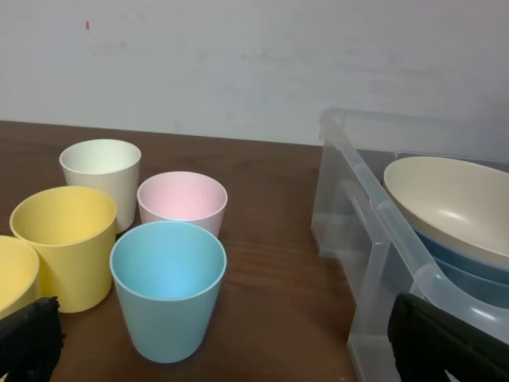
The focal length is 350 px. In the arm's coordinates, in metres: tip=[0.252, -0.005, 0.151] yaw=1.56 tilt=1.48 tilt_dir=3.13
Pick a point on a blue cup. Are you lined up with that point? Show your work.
Blue cup: pixel (168, 255)
Going straight down, the gripper lands: below the picture
Error right in the picture ≈ -0.029 m
Error up in the picture ≈ 0.142 m
Picture right, in the arm's axes = (cos(yaw), sin(yaw)) = (cos(1.56), sin(1.56)) = (0.011, 1.000)
Picture up, in the arm's axes = (-sin(yaw), cos(yaw)) = (-1.000, 0.011)
Move = error right * picture right + error up * picture up = -0.029 * (0.011, 1.000) + 0.142 * (-1.000, 0.011) = (-0.142, -0.027) m
New position = tip + move = (0.252, -0.005) + (-0.142, -0.027) = (0.110, -0.032) m
Length of the move = sqrt((-0.142)^2 + (-0.027)^2) = 0.145 m
Lined up (within 0.02 m)? 0.145 >= 0.02, so no
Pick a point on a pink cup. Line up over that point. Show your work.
Pink cup: pixel (179, 195)
Going straight down, the gripper lands: below the picture
Error right in the picture ≈ -0.028 m
Error up in the picture ≈ 0.220 m
Picture right, in the arm's axes = (cos(yaw), sin(yaw)) = (cos(1.56), sin(1.56)) = (0.011, 1.000)
Picture up, in the arm's axes = (-sin(yaw), cos(yaw)) = (-1.000, 0.011)
Move = error right * picture right + error up * picture up = -0.028 * (0.011, 1.000) + 0.220 * (-1.000, 0.011) = (-0.220, -0.026) m
New position = tip + move = (0.252, -0.005) + (-0.220, -0.026) = (0.032, -0.031) m
Length of the move = sqrt((-0.220)^2 + (-0.026)^2) = 0.222 m
Lined up before the move (within 0.02 m)? 0.222 >= 0.02, so no
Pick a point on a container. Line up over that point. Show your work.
Container: pixel (391, 142)
Going straight down, the gripper lands: below the picture
Error right in the picture ≈ 0.195 m
Error up in the picture ≈ 0.288 m
Picture right, in the arm's axes = (cos(yaw), sin(yaw)) = (cos(1.56), sin(1.56)) = (0.011, 1.000)
Picture up, in the arm's axes = (-sin(yaw), cos(yaw)) = (-1.000, 0.011)
Move = error right * picture right + error up * picture up = 0.195 * (0.011, 1.000) + 0.288 * (-1.000, 0.011) = (-0.286, 0.198) m
New position = tip + move = (0.252, -0.005) + (-0.286, 0.198) = (-0.034, 0.193) m
Length of the move = sqrt((-0.286)^2 + 0.198^2) = 0.348 m
Lined up before the move (within 0.02 m)? 0.348 >= 0.02, so no
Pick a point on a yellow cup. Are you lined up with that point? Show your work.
Yellow cup: pixel (62, 219)
Going straight down, the gripper lands: below the picture
Error right in the picture ≈ -0.125 m
Error up in the picture ≈ 0.176 m
Picture right, in the arm's axes = (cos(yaw), sin(yaw)) = (cos(1.56), sin(1.56)) = (0.011, 1.000)
Picture up, in the arm's axes = (-sin(yaw), cos(yaw)) = (-1.000, 0.011)
Move = error right * picture right + error up * picture up = -0.125 * (0.011, 1.000) + 0.176 * (-1.000, 0.011) = (-0.177, -0.123) m
New position = tip + move = (0.252, -0.005) + (-0.177, -0.123) = (0.075, -0.128) m
Length of the move = sqrt((-0.177)^2 + (-0.123)^2) = 0.216 m
Lined up (within 0.02 m)? 0.216 >= 0.02, so no
